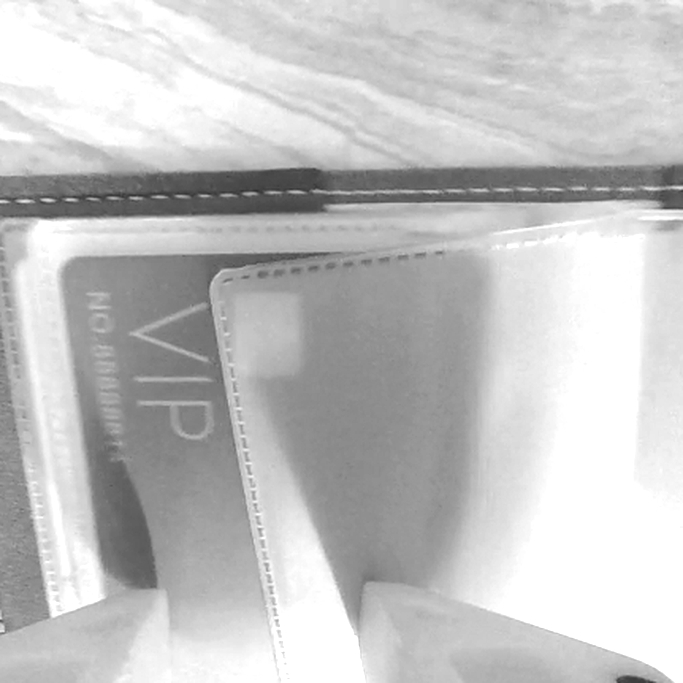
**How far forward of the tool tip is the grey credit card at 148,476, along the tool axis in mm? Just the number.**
10

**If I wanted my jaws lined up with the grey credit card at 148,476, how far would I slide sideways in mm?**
left: 18

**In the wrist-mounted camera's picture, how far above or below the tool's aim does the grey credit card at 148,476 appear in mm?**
up: 19

